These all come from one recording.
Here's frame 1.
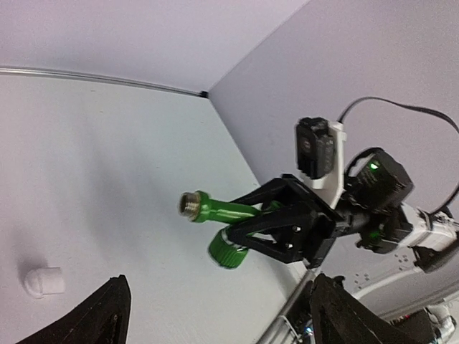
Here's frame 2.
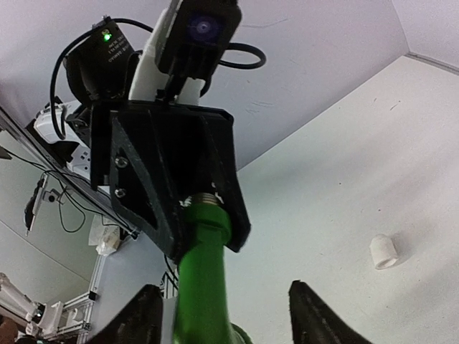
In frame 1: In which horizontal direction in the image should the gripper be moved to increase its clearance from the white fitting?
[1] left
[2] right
2
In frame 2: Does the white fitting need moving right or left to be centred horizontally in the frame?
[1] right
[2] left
2
